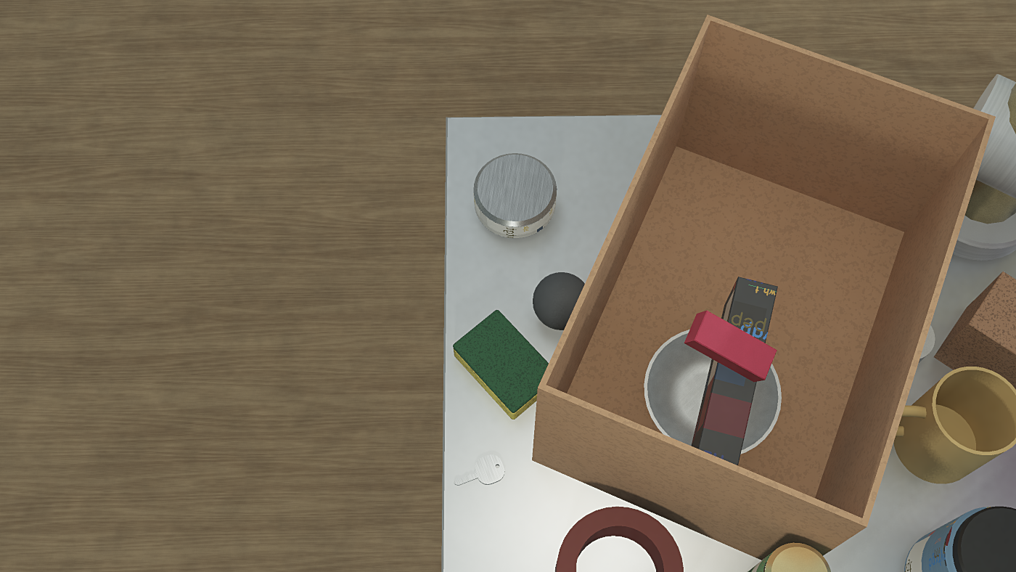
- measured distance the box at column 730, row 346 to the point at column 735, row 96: 275 millimeters.
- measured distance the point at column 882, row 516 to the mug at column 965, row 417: 129 millimeters.
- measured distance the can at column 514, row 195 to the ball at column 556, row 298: 129 millimeters.
